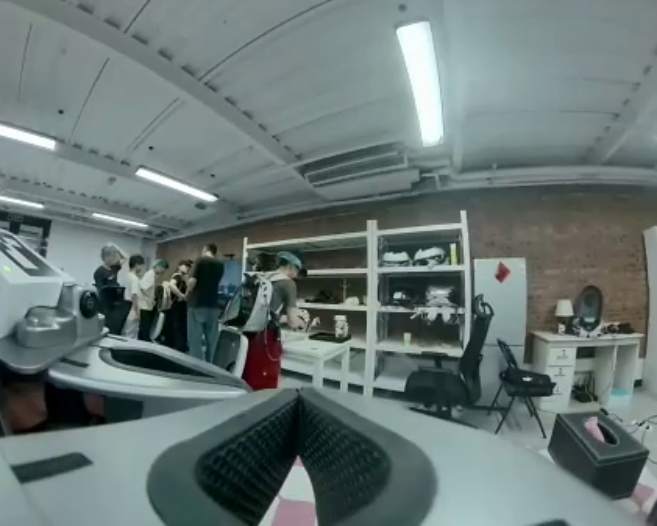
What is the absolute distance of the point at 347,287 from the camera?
3345 millimetres

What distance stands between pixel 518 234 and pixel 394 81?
2.270 metres

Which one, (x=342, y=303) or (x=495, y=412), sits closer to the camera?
(x=495, y=412)

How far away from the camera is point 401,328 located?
2961mm

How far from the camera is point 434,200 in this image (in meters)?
3.075

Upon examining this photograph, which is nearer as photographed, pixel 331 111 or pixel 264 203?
pixel 331 111

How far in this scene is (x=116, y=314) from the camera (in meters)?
1.815

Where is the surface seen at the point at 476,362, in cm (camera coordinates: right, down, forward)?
(114.1, 74.1, 158.0)

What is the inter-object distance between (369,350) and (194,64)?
317.2 cm

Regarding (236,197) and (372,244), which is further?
(236,197)

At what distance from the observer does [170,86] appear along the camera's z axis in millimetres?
1429

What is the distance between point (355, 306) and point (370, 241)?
76.8 centimetres

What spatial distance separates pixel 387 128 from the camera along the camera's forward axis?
233.9 cm

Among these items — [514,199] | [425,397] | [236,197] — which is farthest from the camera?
[236,197]

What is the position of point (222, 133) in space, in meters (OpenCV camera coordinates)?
(-1.177, -1.496, 2.354)

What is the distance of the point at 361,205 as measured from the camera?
3.557 meters

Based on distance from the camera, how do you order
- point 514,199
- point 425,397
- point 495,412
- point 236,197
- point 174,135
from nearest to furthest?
point 425,397, point 495,412, point 174,135, point 514,199, point 236,197

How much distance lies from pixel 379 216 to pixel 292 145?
61.08 inches

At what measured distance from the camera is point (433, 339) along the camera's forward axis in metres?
2.691

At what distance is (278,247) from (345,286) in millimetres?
1210

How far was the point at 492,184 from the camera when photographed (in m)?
2.558

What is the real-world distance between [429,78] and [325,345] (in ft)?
6.616

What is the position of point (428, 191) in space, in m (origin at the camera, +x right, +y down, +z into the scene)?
(1.322, -0.947, 2.984)
